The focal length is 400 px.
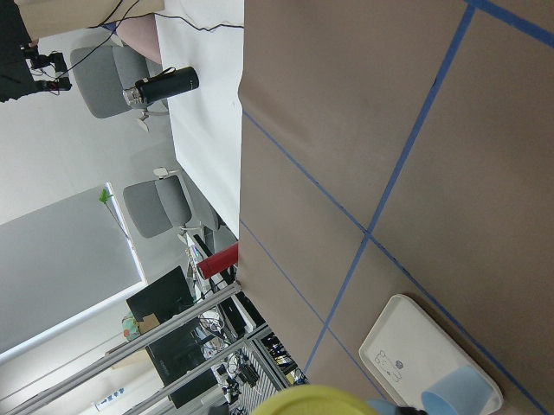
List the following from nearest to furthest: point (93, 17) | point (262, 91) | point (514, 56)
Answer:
point (514, 56), point (262, 91), point (93, 17)

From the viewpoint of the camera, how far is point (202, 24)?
43.04 inches

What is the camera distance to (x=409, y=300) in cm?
67.1

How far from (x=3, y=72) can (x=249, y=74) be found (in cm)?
77.1

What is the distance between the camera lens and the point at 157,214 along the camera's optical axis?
3090mm

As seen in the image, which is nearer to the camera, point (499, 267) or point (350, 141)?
point (499, 267)

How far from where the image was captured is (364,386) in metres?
0.978

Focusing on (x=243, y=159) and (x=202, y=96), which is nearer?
(x=243, y=159)

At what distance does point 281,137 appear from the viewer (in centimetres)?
79.8

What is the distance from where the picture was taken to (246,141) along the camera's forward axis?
36.80 inches

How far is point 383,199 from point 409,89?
0.185m

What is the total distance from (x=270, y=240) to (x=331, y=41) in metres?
0.606

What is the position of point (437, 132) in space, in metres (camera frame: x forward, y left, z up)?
(0.491, -0.196, 0.090)

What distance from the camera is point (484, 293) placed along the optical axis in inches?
21.22

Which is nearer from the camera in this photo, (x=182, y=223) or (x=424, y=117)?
(x=424, y=117)

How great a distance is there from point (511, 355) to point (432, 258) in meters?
0.163

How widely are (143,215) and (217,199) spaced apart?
1.612 meters

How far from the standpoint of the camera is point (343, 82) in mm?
589

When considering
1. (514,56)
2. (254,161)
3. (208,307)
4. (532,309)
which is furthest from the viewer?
(208,307)

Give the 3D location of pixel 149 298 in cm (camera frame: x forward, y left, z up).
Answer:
(209.4, 67.3, -48.5)

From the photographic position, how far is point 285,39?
65.6 centimetres

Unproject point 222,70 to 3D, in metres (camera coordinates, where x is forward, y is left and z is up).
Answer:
(1.117, 0.156, 0.379)

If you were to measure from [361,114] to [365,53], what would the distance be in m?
0.089
